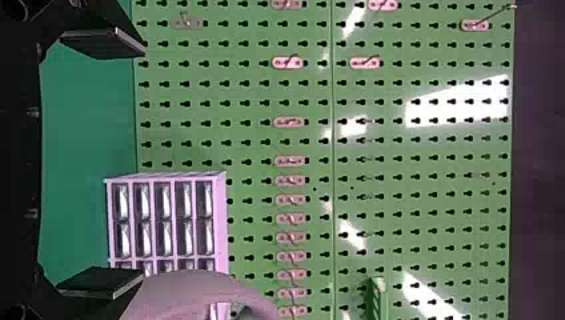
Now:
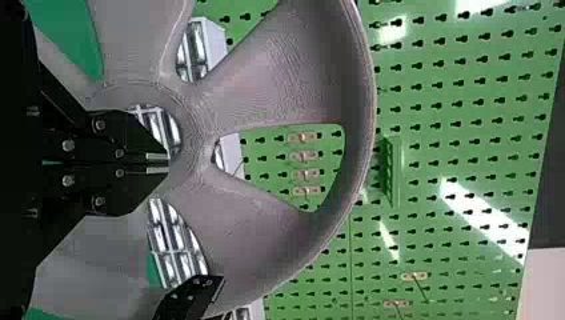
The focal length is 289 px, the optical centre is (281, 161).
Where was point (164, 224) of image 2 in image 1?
out of view
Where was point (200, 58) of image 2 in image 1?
[207, 214]
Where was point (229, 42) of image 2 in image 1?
[229, 182]
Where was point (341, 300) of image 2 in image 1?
out of view
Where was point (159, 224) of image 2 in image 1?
out of view
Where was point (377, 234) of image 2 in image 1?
out of view
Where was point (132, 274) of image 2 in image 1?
out of view
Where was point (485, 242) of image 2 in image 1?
out of view
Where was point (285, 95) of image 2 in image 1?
out of view
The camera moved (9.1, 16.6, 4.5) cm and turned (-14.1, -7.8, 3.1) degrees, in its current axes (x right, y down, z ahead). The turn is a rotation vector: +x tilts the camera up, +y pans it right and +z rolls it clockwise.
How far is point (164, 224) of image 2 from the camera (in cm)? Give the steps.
In image 1: out of view, so can't triangulate
Depth: about 66.7 cm
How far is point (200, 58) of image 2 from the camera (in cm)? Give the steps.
In image 1: (207, 214)
Lens distortion: small
Without the rotation = (207, 214) rotated by (14.1, 7.8, -3.1) degrees = (250, 145)
Parallax in y = 145 - 58 = 87 px
Pixels from centre = 145 - 161 = -16 px
Depth = (focal length * move down - pixels from centre * move ahead) / parallax = (289 * 16.6 - (-16) * 4.5) / 87 = (4797.4 - (-72)) / 87 = 4869.4 / 87 = 56.0 cm
